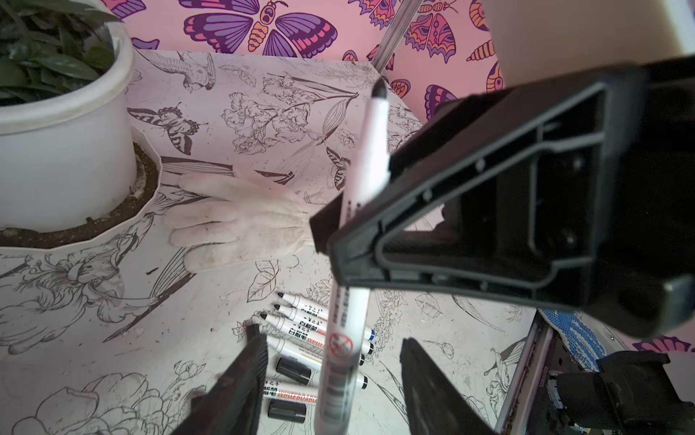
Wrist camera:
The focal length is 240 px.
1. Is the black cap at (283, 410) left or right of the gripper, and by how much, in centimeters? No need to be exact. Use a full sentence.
Laterally, the black cap at (283, 410) lies away from the gripper tips by 5 cm left.
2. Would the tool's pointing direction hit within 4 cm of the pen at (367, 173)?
nope
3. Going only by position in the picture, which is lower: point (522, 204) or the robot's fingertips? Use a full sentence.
The robot's fingertips are lower in the picture.
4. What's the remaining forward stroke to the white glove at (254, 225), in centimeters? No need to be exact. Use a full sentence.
Projected onto the approach axis, the distance from the fingertips to the white glove at (254, 225) comes to 21 cm.
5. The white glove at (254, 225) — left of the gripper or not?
yep
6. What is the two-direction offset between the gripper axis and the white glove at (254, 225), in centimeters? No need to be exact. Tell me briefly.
Shift 10 cm left and 6 cm down.
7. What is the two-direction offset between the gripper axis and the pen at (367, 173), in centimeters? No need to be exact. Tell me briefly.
Move the gripper 1 cm right and 6 cm up.
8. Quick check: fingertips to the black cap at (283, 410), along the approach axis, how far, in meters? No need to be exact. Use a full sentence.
The remaining forward travel before the fingers are even with the black cap at (283, 410) is 0.06 m.
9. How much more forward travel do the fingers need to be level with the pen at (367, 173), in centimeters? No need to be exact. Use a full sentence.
The along-axis distance from the fingertips to the pen at (367, 173) works out to 1 cm.
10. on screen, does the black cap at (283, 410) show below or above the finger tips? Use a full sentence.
The black cap at (283, 410) appears below the finger tips in the image.
